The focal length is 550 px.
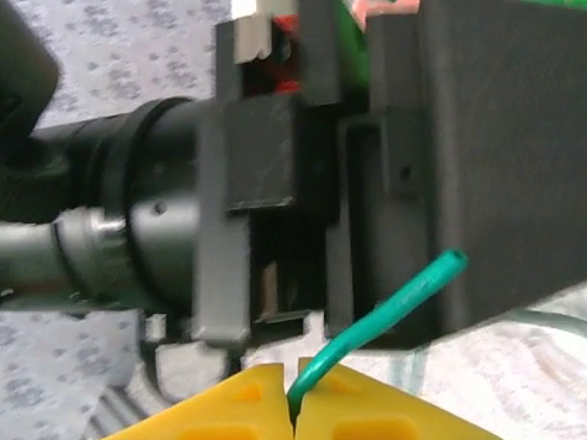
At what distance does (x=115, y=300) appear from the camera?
0.455 ft

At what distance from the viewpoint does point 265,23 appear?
0.311 feet

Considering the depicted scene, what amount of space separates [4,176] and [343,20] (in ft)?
0.266

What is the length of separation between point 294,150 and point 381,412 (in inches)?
1.56

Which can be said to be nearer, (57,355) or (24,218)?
(24,218)

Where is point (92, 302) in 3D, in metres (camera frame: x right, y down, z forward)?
(-0.052, 0.021, 0.143)

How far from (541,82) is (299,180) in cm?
4.0

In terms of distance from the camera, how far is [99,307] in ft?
0.479

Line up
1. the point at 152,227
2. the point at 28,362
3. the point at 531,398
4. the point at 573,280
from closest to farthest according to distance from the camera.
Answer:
the point at 573,280 < the point at 152,227 < the point at 531,398 < the point at 28,362

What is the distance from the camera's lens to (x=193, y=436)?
7.3 cm

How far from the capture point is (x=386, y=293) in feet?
0.318

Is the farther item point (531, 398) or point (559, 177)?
point (531, 398)

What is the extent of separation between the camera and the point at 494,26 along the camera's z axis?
0.086 m

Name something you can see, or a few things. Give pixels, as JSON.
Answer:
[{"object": "thin green cable", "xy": [376, 316]}]

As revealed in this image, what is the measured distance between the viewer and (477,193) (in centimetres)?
8.4

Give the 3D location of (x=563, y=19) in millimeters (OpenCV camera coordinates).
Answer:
(42, -31, 83)

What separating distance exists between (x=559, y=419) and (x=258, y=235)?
0.932ft

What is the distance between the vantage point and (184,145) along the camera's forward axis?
124 millimetres
